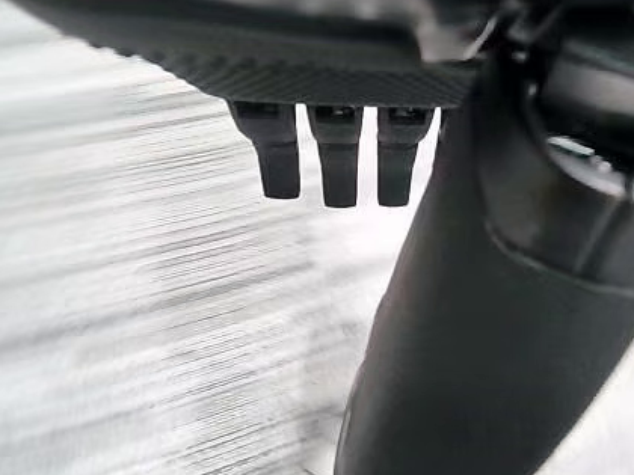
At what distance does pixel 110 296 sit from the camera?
0.59 metres

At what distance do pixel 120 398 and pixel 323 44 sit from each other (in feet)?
1.97

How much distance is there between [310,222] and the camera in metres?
0.63

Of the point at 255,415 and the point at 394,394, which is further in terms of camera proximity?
the point at 255,415

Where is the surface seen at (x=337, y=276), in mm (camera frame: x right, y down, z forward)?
(28, 53, 616)

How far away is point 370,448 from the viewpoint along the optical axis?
0.09 m

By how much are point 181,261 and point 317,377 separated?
0.23 m

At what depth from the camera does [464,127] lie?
58 mm

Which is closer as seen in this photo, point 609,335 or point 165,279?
point 609,335

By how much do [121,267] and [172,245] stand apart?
6.5cm

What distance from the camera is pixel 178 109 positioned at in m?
0.65

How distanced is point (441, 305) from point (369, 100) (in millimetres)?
34

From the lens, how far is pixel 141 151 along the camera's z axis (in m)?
0.63

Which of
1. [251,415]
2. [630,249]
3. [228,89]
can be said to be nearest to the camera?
[630,249]

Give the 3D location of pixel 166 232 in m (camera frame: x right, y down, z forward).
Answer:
(-0.188, -0.005, 0.614)

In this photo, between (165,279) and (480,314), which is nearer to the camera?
(480,314)

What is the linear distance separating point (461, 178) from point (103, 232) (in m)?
0.62

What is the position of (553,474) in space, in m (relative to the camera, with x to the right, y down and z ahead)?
(0.316, 0.318, 0.568)

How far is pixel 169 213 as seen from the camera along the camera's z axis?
62.0 cm

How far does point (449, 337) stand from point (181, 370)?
0.56 meters

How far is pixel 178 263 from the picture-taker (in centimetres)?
60.7

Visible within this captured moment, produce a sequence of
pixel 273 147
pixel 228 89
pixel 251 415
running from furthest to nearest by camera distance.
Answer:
pixel 251 415 → pixel 273 147 → pixel 228 89

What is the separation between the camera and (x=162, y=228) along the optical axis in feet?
2.02
